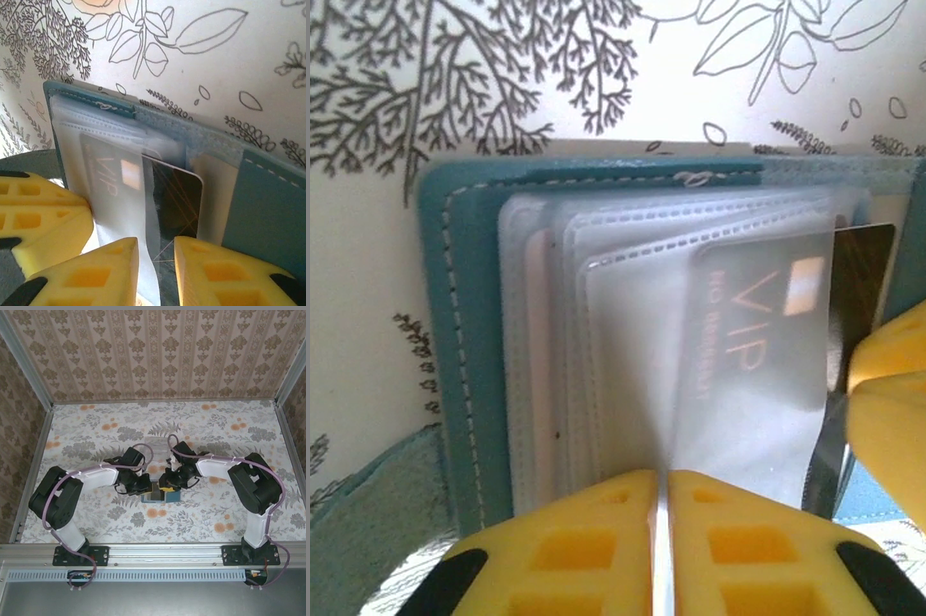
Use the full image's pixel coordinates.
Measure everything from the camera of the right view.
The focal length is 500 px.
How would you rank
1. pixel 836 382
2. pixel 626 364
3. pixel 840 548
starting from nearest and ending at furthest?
1. pixel 840 548
2. pixel 626 364
3. pixel 836 382

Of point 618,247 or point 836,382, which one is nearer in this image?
point 618,247

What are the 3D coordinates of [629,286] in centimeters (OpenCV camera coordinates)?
(0.2, -0.3, 7.6)

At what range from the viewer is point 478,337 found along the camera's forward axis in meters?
0.076

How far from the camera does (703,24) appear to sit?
7.7 centimetres

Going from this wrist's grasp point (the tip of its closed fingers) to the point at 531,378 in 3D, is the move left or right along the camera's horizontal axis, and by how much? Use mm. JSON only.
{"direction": "left", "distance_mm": 22}

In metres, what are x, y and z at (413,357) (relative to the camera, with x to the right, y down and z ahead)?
(-0.031, 0.007, 0.077)

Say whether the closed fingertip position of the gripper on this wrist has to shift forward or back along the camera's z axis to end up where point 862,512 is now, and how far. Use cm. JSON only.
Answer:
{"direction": "forward", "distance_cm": 4.5}

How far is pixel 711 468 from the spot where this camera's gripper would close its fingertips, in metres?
0.012

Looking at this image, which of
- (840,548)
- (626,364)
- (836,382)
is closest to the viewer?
(840,548)

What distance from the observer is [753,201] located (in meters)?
0.083

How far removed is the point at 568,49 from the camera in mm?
70

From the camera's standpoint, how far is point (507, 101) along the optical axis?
69 mm

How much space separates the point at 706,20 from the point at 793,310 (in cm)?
5.3

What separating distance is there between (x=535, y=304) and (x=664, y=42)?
0.146ft

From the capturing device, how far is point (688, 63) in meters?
0.078

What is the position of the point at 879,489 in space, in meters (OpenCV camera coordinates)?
(0.074, 0.051, 0.136)

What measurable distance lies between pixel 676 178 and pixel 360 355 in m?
0.055

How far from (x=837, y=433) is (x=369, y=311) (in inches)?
4.02

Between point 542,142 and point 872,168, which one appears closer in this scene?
point 542,142

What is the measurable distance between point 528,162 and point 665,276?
2.6 cm

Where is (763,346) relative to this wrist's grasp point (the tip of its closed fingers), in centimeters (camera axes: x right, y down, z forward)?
(2.0, -2.7, 0.0)

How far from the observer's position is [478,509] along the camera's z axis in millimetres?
87

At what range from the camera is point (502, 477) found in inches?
3.38

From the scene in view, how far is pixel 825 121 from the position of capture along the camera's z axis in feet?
0.311

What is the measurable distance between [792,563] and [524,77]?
0.236ft
